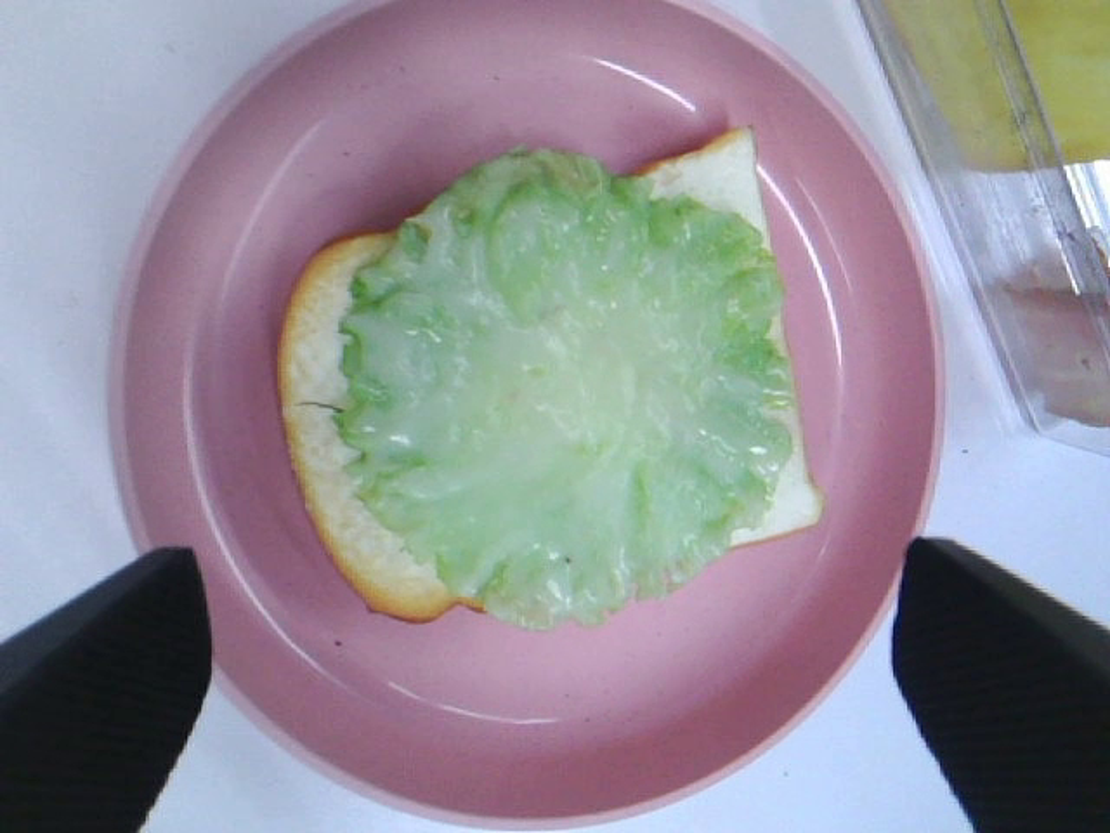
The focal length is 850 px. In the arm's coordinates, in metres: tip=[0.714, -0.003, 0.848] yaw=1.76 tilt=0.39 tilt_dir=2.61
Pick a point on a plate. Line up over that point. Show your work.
Plate: pixel (463, 719)
Where the gripper would land: (448, 484)
Error right in the image: about 0.009 m
Error up in the image: about -0.067 m
Image right, in the arm's axes = (cos(yaw), sin(yaw)) = (cos(1.76), sin(1.76)) = (-0.188, 0.982)
Image up, in the arm's axes = (-sin(yaw), cos(yaw)) = (-0.982, -0.188)
Move = error right * image right + error up * image up = 0.009 * (-0.188, 0.982) + (-0.067) * (-0.982, -0.188) = (0.064, 0.021) m
New position = tip + move = (0.714, -0.003) + (0.064, 0.021) = (0.778, 0.018) m
Distance to move = sqrt(0.064^2 + 0.021^2) = 0.067 m
Lined up before moving (within 0.02 m)? 0.067 >= 0.02, so no
